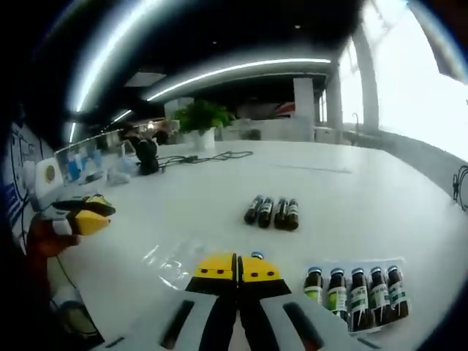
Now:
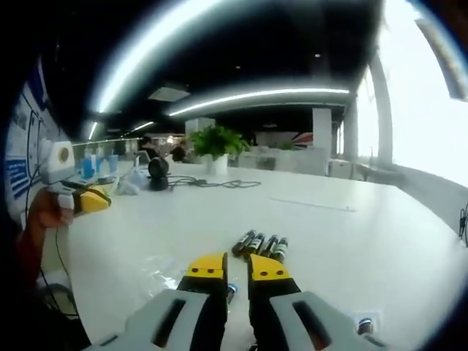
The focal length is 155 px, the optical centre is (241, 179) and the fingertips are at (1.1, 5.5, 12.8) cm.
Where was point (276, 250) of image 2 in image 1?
[289, 211]
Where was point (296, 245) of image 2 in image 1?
[306, 205]
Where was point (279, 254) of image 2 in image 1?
[293, 214]
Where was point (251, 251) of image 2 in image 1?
[264, 216]
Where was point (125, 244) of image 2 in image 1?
[128, 235]
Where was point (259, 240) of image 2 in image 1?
[269, 203]
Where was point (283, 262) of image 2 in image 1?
[297, 222]
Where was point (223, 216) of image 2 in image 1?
[224, 187]
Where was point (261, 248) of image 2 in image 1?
[273, 211]
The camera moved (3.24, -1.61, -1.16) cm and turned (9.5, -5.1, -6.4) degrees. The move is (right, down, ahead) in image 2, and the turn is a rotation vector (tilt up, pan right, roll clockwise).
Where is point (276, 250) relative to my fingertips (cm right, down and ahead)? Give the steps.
Match in image 1: (289, 211)
Lens distortion: small
With the camera's turn undone = (289, 211) rotated by (-9.5, 5.1, 6.4) degrees = (302, 247)
Disparity in x = 302 - 276 = 26 px
Pixels from centre = 302 - 241 = 61 px
Depth = (focal length * move right - pixels from centre * move ahead) / disparity = (155 * 3.24 - 61 * (-1.16)) / 26 = (502.2 - (-70.76)) / 26 = 572.96 / 26 = 22.0 cm
Right of the camera ≈ 5.5 cm
Down from the camera ≈ 11.1 cm
Offset = (right, down, depth) - fingertips = (5.5, 11.1, 22.0) - (1.1, 5.5, 12.8) = (4.4, 5.6, 9.2) cm
Would the fingertips close on that exact spot? no
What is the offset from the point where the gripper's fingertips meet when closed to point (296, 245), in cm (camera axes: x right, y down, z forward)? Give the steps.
Match in image 1: (306, 205)
Lens distortion: too large to triangulate
Estimated depth ≈ 26.0 cm
Right of the camera ≈ 10.4 cm
Down from the camera ≈ 12.3 cm
Offset = (right, down, depth) - fingertips = (10.4, 12.3, 26.0) - (1.1, 5.5, 12.8) = (9.3, 6.8, 13.2) cm
Would the fingertips close on that exact spot? no
